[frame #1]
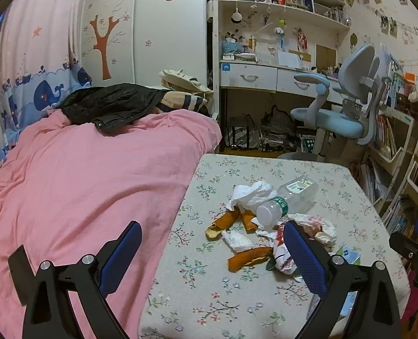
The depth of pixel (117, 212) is 0.26 meters.
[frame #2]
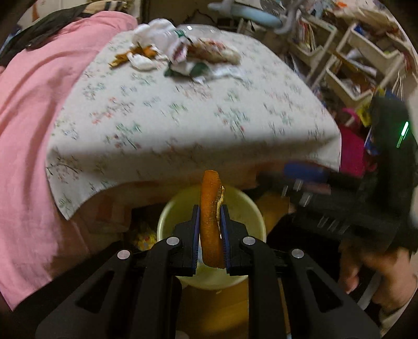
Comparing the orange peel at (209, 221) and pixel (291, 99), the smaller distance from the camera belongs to the orange peel at (209, 221).
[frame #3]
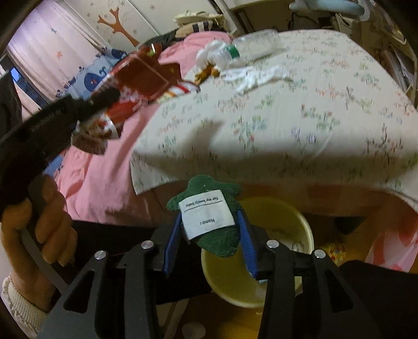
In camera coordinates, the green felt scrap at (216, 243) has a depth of 0.10 meters.
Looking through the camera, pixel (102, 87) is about 0.12 meters away.
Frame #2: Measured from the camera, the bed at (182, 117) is 0.17 meters away.
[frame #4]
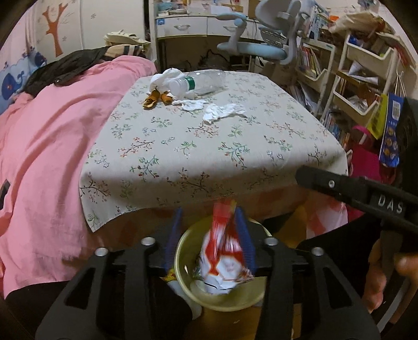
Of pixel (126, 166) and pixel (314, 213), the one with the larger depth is pixel (314, 213).
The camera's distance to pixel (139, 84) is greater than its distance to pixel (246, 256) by 0.38 meters.
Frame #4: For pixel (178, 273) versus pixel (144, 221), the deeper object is pixel (144, 221).
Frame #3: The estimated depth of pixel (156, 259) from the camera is 0.07 meters.
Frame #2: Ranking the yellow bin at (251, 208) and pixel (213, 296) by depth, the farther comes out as pixel (213, 296).
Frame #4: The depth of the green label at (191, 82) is 0.33 meters.
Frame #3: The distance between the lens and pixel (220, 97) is 0.24 meters.
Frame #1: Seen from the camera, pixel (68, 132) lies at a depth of 0.57 meters.
